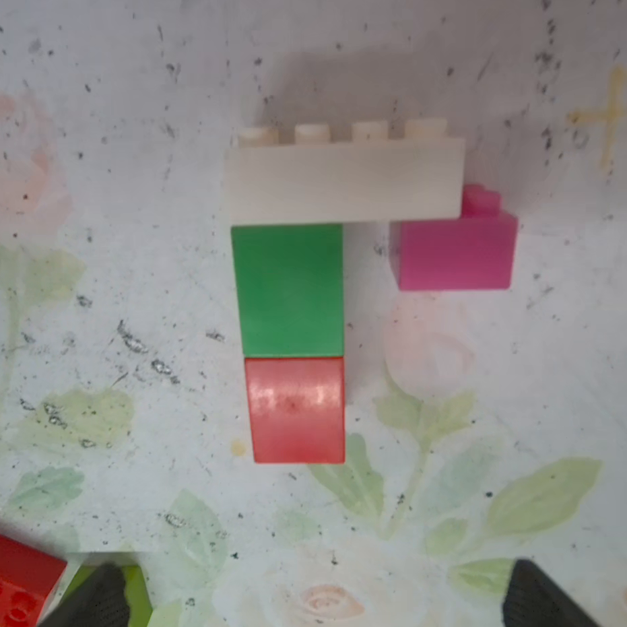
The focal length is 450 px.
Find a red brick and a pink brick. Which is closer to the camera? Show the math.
Red brick: pixel (296, 408), depth ≈ 14.9 cm
Pink brick: pixel (456, 250), depth ≈ 12.7 cm
Depths: 12.7 < 14.9
Closer: pink brick
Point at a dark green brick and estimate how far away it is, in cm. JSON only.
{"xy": [287, 289], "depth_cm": 13.4}
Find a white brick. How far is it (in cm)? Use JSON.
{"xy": [345, 180], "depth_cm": 12.2}
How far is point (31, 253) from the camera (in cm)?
16.7
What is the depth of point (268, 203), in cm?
12.5
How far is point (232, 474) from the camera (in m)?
0.20
